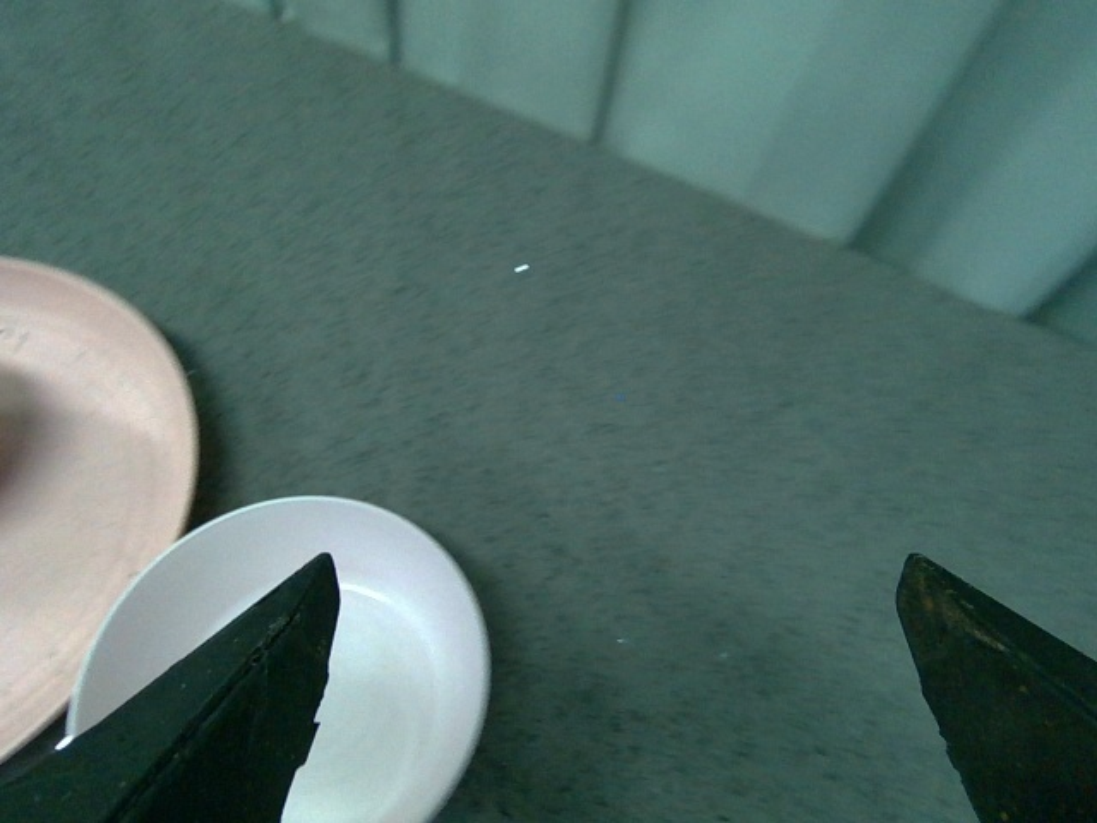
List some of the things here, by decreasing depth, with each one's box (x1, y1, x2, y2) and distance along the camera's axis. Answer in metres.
1. pink plate: [0, 257, 197, 761], 0.294 m
2. white bowl: [67, 497, 490, 823], 0.249 m

